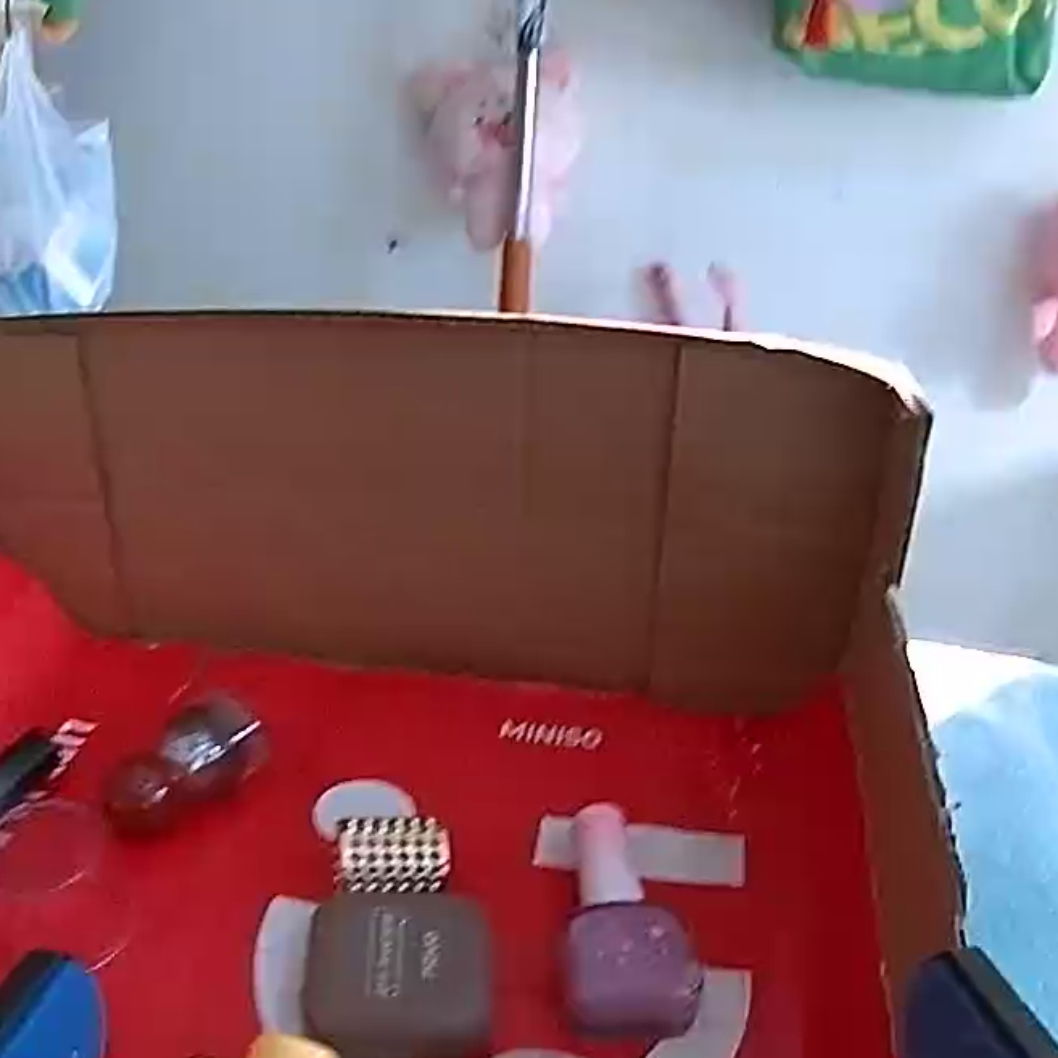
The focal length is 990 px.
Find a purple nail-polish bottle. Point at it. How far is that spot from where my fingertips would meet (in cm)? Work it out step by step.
Where the fingertips would meet: at (508, 949), depth: about 12.9 cm
Purple nail-polish bottle: at (627, 957), depth: about 24.2 cm
Forward = object depth - fingertip depth = 24.2 - 12.9 = 11.3 cm
Right of the fingertips: about 3.1 cm
Down from the fingertips: about 3.4 cm
Total distance = sqrt(forward^2 + right^2 + down^2) = sqrt(11.3^2 + 3.1^2 + 3.4^2) = 12.2 cm
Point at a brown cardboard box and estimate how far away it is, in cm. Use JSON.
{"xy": [662, 514], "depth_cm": 31.5}
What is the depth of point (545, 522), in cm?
32.5
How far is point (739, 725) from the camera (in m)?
0.347
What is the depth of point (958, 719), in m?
0.366
